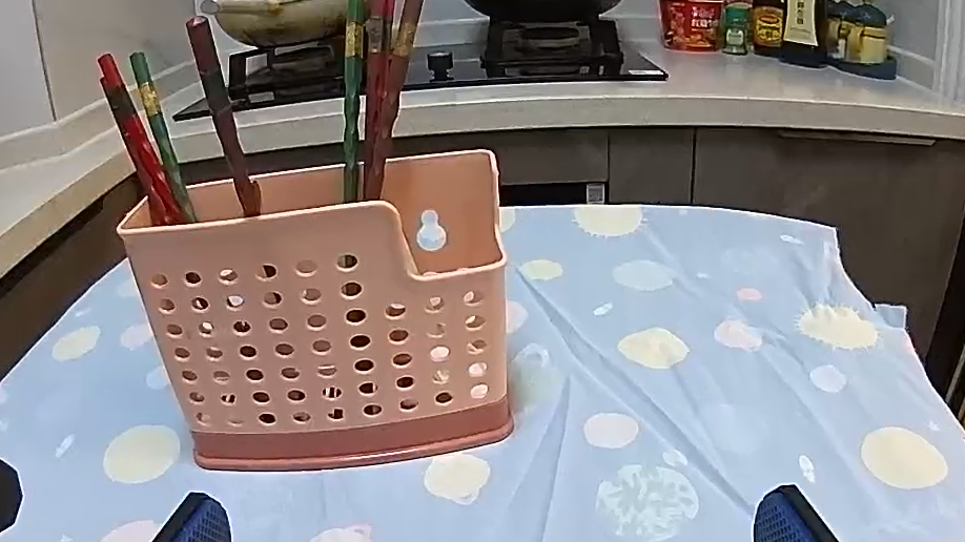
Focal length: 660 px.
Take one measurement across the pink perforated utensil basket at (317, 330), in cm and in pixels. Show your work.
Physical size ≈ 15.8 cm
Opposite edges: (304, 170), (337, 465)
Size in the image = √((337 - 304)² + (465 - 170)²) = 297 px
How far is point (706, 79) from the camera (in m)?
0.898
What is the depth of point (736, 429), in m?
0.347
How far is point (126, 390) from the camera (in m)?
0.401
